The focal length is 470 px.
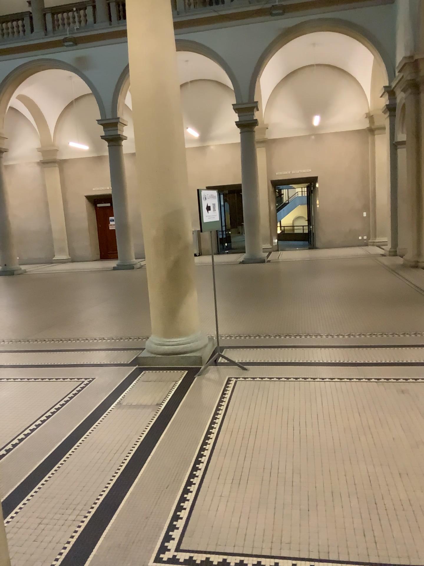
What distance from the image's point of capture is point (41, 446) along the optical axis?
330cm

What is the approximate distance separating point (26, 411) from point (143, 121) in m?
2.97

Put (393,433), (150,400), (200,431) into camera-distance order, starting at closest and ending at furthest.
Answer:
(393,433) < (200,431) < (150,400)

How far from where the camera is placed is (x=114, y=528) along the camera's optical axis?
7.91ft

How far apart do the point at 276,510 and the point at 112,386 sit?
7.68ft

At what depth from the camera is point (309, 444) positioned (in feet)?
10.3

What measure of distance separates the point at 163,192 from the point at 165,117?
745 mm

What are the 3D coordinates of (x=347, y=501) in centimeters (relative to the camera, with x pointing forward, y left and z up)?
(250, -72, -120)

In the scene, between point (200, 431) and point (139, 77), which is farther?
point (139, 77)

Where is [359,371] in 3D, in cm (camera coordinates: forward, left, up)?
(432, -137, -87)

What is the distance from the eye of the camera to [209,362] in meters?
4.90

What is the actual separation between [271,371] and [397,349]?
53.7 inches

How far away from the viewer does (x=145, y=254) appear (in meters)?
4.97

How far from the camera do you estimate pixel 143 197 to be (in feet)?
16.2

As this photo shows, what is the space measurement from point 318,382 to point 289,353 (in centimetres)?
81

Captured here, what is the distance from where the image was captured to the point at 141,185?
16.1ft

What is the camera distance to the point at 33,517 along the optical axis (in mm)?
2549

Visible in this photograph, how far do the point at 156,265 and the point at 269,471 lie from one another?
104 inches

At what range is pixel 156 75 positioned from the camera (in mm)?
4680

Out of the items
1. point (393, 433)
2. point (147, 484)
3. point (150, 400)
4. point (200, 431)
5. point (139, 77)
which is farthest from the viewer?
point (139, 77)

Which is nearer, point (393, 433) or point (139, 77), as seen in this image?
point (393, 433)

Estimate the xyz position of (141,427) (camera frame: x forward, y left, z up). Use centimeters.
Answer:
(355, 53, -113)
